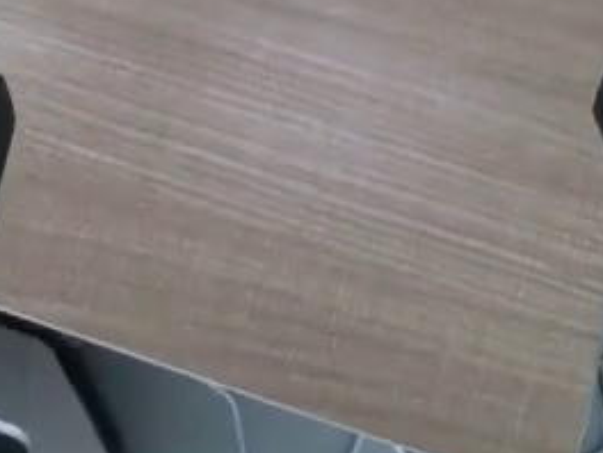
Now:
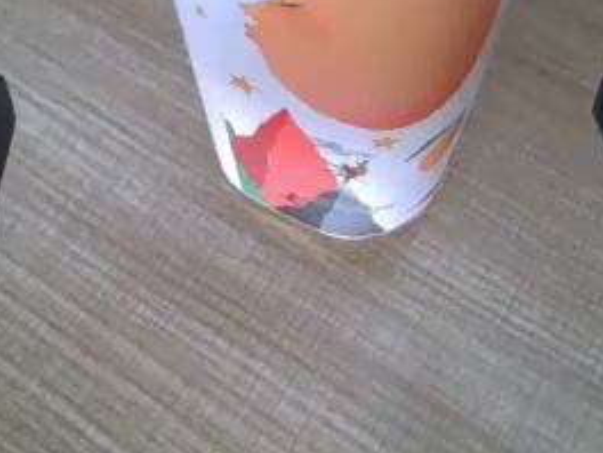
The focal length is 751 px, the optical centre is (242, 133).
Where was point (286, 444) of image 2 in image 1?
[34, 65]
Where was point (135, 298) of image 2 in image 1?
out of view
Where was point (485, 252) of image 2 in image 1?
out of view
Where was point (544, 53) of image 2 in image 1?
out of view
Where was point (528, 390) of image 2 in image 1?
out of view
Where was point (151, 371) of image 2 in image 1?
out of view
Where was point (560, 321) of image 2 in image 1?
out of view
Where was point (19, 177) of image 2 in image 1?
out of view
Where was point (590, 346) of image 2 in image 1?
out of view
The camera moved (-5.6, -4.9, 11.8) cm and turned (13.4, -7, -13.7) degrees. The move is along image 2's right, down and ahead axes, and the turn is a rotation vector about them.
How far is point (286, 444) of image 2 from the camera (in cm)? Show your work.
Same point in image 1: (34, 65)
Lens distortion: small
Without the rotation = (34, 65) rotated by (-13.4, 7, 13.7) degrees = (130, 204)
Disparity in y = 204 − 444 = -240 px
Pixels from centre = 204 − 133 = 71 px
Depth = (focal length × move down − pixels from centre × move ahead) ÷ disparity = (751 × (-4.9) − 71 × 11.8) ÷ (-240) = (-3679.9 − 837.8) ÷ (-240) = -4517.7 ÷ (-240) = 18.8 cm
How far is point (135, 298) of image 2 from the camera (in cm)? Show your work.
Same point in image 1: out of view, so can't triangulate
Depth by eye ≈ 20.3 cm
